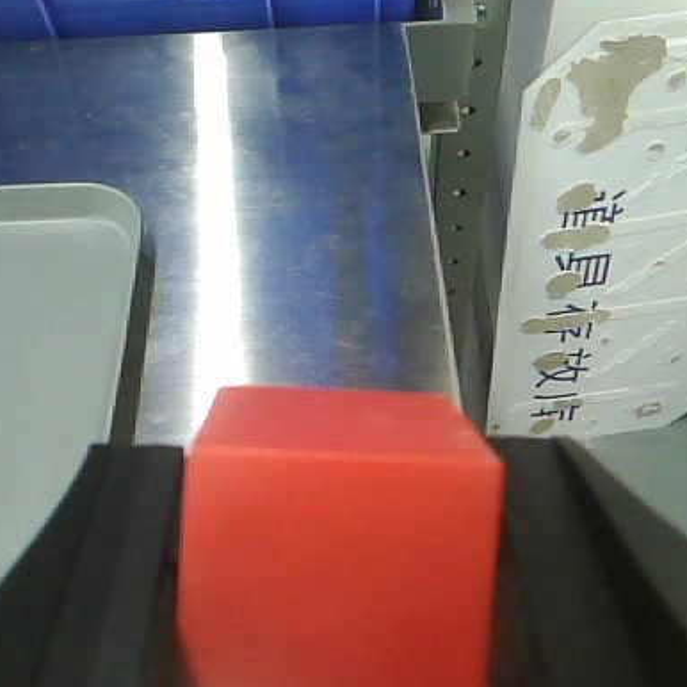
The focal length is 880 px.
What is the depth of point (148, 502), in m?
0.096
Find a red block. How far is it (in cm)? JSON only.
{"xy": [340, 543], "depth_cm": 8.7}
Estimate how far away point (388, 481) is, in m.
0.087
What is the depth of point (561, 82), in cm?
80.8
